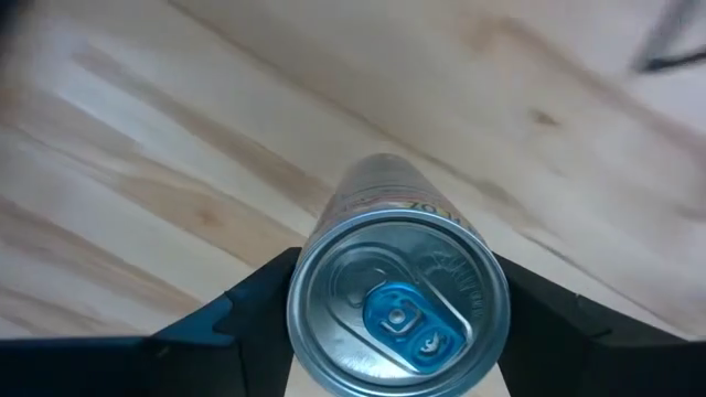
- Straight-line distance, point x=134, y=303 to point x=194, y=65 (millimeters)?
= 196
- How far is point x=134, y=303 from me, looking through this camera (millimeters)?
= 289
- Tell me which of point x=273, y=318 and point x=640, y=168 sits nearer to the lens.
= point x=273, y=318
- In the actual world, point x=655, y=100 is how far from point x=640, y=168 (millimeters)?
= 52
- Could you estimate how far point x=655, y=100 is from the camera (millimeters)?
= 272
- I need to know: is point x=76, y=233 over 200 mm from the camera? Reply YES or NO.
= YES
